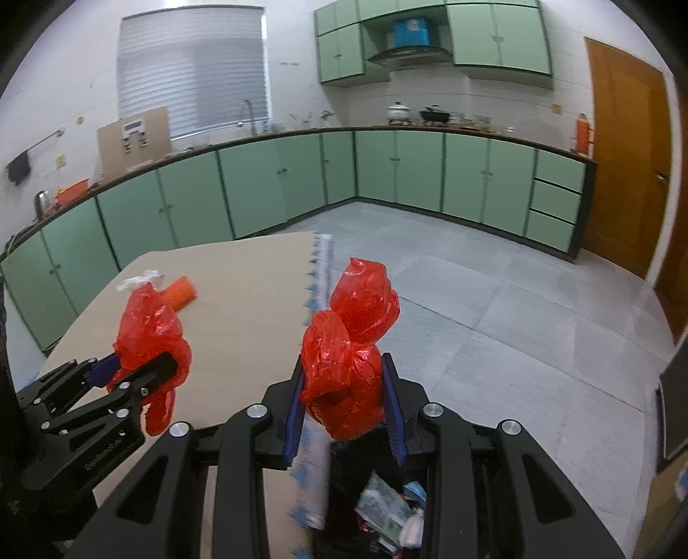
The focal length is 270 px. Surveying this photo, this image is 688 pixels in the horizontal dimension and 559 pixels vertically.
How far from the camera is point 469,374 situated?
0.816m

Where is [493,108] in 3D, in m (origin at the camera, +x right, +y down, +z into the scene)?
(1.315, -1.647, 1.631)

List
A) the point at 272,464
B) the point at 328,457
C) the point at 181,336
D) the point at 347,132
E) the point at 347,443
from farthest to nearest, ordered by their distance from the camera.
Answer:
1. the point at 347,132
2. the point at 347,443
3. the point at 328,457
4. the point at 181,336
5. the point at 272,464

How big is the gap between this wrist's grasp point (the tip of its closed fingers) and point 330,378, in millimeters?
40

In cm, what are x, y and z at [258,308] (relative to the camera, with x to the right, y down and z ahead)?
(-12.0, 2.0, 35.1)

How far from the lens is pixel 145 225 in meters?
1.264

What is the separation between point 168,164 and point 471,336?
74.72 inches

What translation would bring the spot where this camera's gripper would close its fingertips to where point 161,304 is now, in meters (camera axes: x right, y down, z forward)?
(-0.118, -0.030, 0.009)

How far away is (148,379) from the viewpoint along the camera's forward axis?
118mm

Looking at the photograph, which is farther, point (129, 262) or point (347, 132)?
point (347, 132)

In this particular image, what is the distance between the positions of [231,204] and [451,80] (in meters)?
2.267

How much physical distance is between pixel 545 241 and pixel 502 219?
0.379 metres

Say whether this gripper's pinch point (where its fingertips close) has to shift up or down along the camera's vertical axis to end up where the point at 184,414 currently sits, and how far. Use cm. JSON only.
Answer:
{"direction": "down", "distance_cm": 8.7}

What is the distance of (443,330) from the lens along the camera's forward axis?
1.011m

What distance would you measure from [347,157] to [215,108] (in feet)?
4.400

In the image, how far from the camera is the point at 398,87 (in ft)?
6.918

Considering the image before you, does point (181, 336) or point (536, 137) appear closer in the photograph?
point (181, 336)

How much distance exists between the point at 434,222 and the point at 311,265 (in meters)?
1.841

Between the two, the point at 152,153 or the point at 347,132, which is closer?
the point at 152,153

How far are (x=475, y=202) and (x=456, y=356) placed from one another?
142.5 cm

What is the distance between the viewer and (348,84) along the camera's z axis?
229.9 cm

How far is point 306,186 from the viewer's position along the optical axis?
2.095m

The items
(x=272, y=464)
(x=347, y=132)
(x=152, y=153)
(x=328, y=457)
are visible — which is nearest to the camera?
(x=272, y=464)

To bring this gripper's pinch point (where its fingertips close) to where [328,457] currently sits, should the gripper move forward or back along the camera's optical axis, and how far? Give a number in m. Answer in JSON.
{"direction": "forward", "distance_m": 0.058}

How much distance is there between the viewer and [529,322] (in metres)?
0.990

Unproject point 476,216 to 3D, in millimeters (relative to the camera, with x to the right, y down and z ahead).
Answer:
(1031, -604, 1838)

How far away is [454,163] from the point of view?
174.0cm
